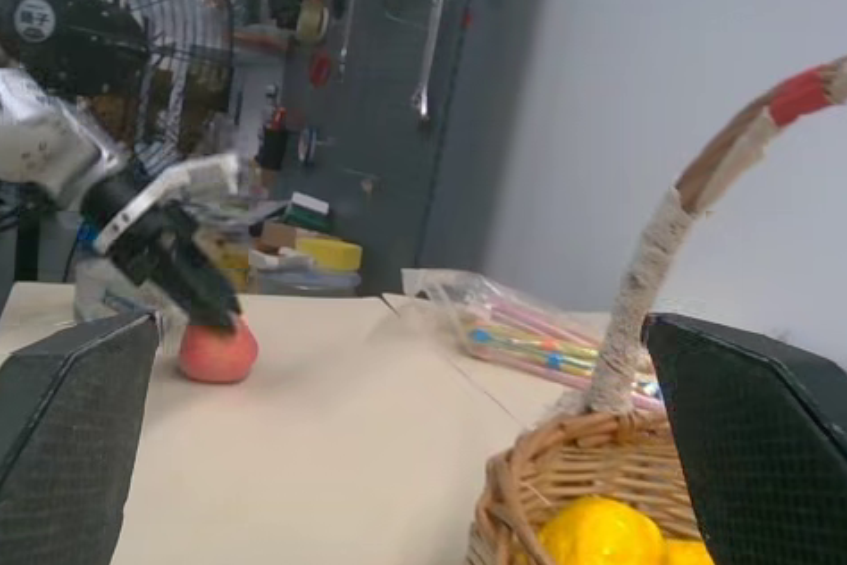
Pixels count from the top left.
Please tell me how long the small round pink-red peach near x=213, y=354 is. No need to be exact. 57 mm
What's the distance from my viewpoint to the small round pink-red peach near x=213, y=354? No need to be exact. 487 mm
